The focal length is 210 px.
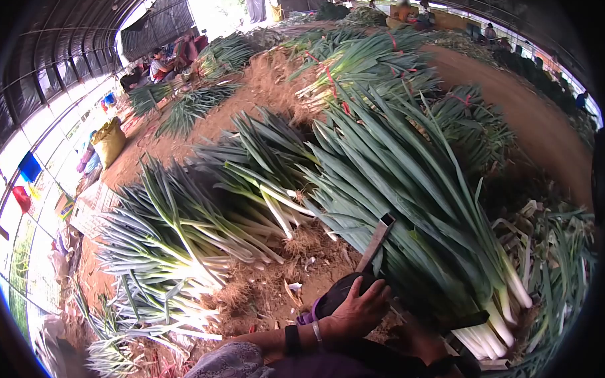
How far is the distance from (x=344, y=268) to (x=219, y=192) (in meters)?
0.673

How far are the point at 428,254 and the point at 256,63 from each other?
2.554m

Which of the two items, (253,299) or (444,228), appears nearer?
(444,228)

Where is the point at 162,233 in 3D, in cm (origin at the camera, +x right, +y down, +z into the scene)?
(-62.0, 20.7, 74.3)

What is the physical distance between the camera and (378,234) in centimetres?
42.1

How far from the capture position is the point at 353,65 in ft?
3.654

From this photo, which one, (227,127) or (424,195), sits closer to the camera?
(424,195)

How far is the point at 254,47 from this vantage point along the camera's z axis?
3158 millimetres

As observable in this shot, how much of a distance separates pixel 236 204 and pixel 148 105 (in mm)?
2968

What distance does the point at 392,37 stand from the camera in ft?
3.209

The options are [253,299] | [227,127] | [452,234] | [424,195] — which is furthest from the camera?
[227,127]

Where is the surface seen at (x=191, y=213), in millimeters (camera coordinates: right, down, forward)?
(-473, 108, 784)

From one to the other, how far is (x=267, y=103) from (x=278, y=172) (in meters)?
1.144

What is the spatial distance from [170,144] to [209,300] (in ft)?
5.596

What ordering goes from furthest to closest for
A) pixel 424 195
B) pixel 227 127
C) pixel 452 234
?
1. pixel 227 127
2. pixel 424 195
3. pixel 452 234

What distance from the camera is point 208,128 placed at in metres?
1.772

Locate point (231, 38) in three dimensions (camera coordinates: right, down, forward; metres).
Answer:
(-1.209, -2.555, 2.645)

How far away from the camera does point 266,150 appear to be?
100.1 centimetres

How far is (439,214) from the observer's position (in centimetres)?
35.2

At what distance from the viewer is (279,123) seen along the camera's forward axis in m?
1.331

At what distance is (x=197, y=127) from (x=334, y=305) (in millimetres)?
2013

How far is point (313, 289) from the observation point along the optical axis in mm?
778
